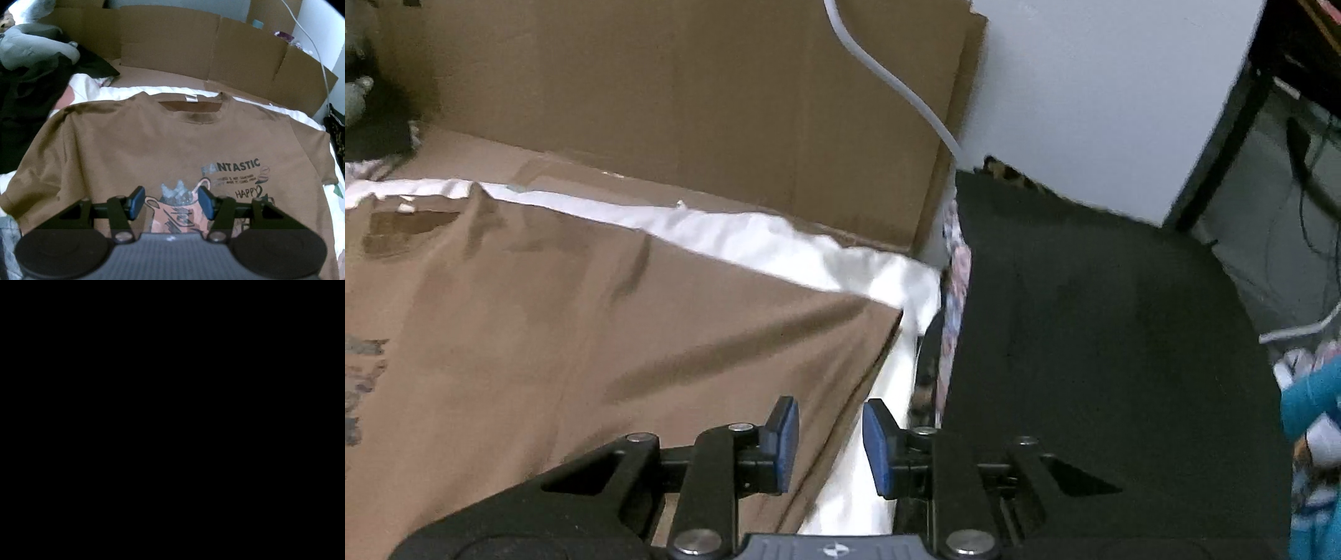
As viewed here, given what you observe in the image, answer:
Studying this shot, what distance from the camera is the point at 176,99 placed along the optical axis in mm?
325

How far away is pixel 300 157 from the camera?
29.3 centimetres

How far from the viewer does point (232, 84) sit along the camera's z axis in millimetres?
436

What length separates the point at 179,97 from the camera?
1.074 feet

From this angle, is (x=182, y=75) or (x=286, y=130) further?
(x=182, y=75)

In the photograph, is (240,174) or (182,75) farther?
(182,75)

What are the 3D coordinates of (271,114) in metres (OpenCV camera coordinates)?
(0.272, -0.102, 0.364)

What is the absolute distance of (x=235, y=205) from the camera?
3.49 inches

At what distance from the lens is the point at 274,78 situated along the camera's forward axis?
0.372 m

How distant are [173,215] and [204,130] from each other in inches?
6.53

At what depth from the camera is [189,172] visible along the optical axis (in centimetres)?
24.0

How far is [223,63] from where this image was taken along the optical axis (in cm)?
39.6

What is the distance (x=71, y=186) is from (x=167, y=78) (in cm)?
37.9

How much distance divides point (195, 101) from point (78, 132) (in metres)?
0.238

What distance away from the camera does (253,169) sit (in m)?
0.249

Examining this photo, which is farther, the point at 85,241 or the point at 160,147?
the point at 160,147

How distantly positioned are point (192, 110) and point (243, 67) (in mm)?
248

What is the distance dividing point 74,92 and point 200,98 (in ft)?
0.879

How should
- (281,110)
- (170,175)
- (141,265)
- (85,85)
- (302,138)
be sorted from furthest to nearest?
(281,110)
(302,138)
(85,85)
(170,175)
(141,265)

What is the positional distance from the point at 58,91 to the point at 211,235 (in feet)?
1.060

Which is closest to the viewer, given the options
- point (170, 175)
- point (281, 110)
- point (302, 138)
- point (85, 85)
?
point (170, 175)

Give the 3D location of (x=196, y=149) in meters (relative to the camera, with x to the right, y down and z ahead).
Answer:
(0.043, -0.004, 0.268)

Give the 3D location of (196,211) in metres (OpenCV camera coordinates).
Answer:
(0.035, 0.082, 0.207)
